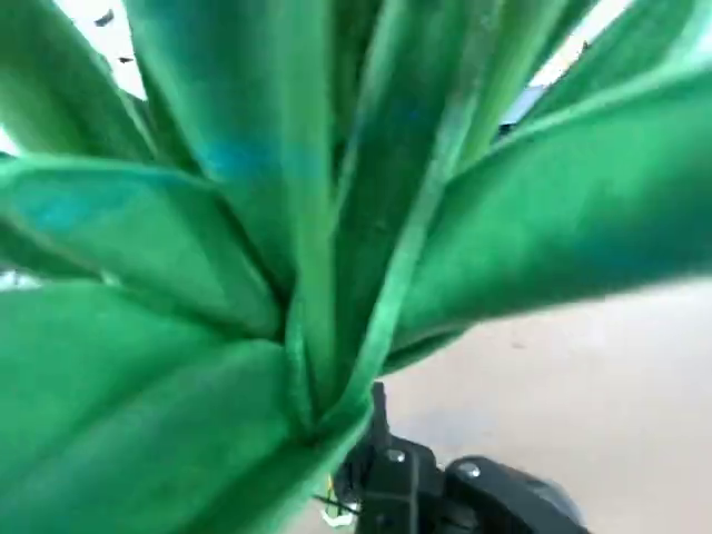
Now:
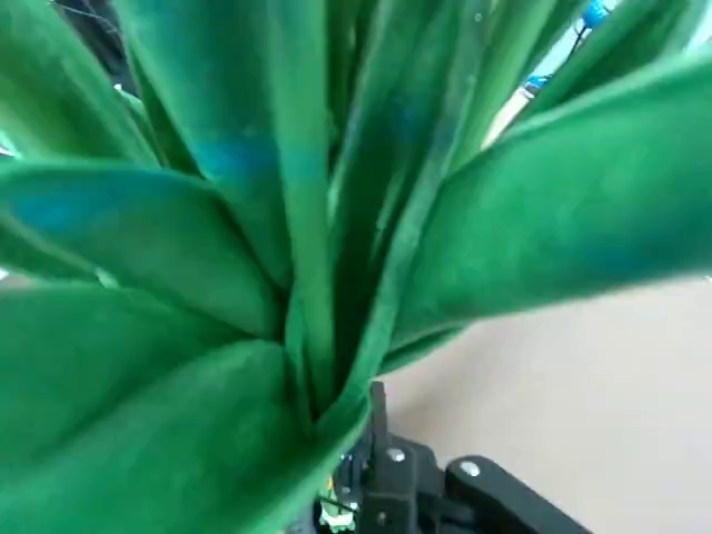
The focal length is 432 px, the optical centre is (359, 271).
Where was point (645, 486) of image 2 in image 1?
out of view
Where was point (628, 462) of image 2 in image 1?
out of view
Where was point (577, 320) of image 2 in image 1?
[682, 459]
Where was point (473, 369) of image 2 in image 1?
[586, 460]
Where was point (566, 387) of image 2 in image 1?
[656, 507]
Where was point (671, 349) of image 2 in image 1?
out of view
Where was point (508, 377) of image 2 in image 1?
[611, 478]
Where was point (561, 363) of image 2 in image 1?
[657, 486]
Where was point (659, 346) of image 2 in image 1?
out of view
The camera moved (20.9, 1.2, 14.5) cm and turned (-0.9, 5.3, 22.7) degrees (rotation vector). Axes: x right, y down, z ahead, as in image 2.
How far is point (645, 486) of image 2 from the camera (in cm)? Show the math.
In image 1: out of view, so can't triangulate
Estimated depth: about 45.3 cm
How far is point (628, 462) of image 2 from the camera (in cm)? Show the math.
In image 1: out of view, so can't triangulate
Estimated depth: about 46.0 cm
